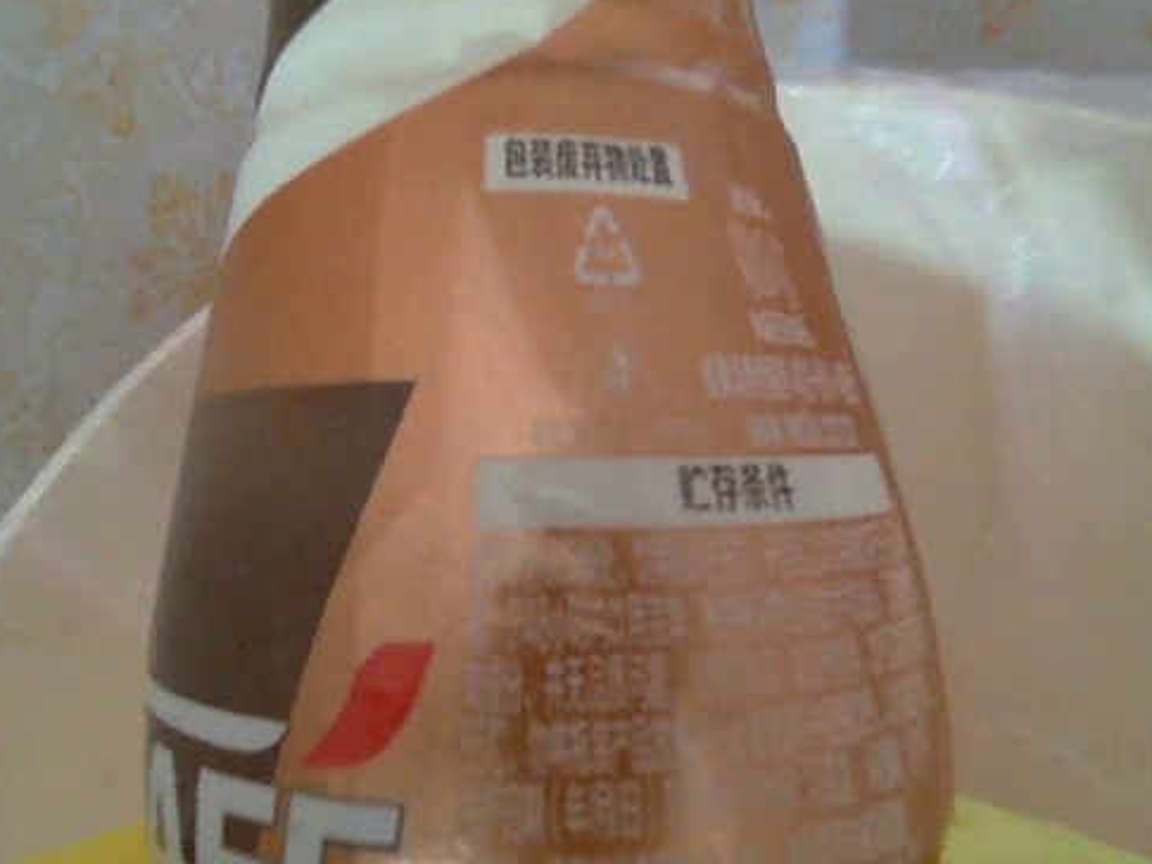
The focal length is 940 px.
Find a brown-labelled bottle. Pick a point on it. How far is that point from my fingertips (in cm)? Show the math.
Where the fingertips would meet: pixel (556, 813), depth ≈ 9.4 cm
Brown-labelled bottle: pixel (583, 561), depth ≈ 5.6 cm
Forward = object depth − fingertip depth = 5.6 − 9.4 = -3.8 cm
Right of the fingertips ≈ 0.1 cm
Down from the fingertips ≈ -2.9 cm
Straight-line distance = √(forward² + right² + down²) = √((-3.8)² + 0.1² + (-2.9)²) = 4.8 cm
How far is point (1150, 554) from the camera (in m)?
0.212
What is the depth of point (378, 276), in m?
0.062
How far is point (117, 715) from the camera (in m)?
0.173
